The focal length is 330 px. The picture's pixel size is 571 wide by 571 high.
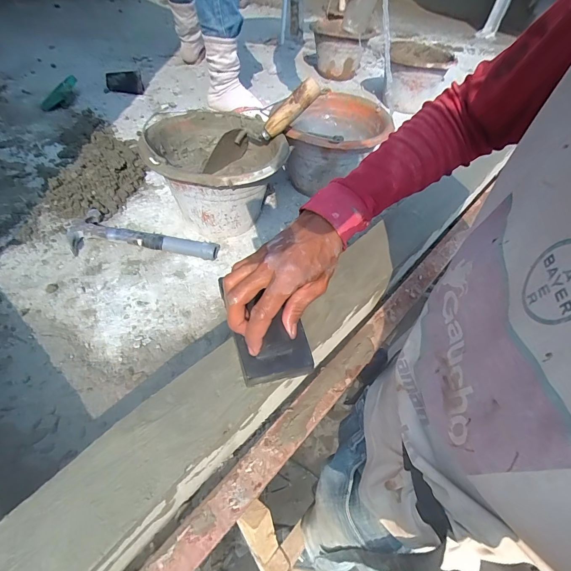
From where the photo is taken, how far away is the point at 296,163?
2.347 ft

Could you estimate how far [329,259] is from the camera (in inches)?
13.21

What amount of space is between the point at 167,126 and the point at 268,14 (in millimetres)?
2103

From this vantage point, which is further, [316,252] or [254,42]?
[254,42]

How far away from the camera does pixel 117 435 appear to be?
285 mm

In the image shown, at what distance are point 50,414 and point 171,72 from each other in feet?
4.322

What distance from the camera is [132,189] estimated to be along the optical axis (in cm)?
72.1

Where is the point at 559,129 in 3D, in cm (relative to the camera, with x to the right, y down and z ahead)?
(19.6, -11.1, 23.2)

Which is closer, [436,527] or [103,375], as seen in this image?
[436,527]

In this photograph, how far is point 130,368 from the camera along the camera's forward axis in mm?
449

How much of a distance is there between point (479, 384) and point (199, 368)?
0.259 m

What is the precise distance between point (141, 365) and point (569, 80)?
0.526 metres

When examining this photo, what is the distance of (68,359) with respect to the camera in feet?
1.468

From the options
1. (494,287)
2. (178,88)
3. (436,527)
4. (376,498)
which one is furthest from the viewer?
(178,88)

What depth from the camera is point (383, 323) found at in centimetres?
46.9

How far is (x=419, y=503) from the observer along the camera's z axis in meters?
0.328

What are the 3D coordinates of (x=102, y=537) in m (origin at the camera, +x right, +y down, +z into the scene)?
(-0.135, 0.186, 0.240)

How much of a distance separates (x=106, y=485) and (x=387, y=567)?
0.332m

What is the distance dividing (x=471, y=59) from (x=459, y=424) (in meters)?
2.347

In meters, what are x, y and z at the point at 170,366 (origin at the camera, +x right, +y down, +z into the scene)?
(-0.162, 0.114, 0.458)

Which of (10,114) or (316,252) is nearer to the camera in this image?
(316,252)

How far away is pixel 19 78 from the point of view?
1085 mm

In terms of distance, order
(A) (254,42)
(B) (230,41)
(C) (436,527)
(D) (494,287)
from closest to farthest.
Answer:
1. (D) (494,287)
2. (C) (436,527)
3. (B) (230,41)
4. (A) (254,42)
